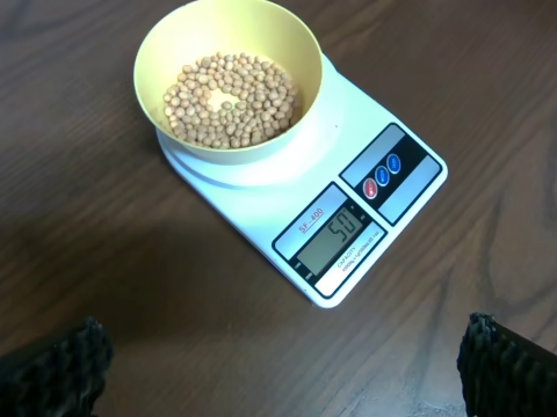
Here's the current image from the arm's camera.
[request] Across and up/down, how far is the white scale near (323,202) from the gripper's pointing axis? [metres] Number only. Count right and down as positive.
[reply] [+0.026, +0.044]
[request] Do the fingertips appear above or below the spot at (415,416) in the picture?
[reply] above
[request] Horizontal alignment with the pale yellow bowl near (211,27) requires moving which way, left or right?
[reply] left
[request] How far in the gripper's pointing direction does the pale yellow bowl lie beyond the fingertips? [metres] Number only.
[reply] 0.233
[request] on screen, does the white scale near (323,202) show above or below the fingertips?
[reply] above
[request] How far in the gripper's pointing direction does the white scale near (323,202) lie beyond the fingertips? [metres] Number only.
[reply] 0.178
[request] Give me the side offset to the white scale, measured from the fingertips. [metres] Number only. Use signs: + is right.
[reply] +0.026
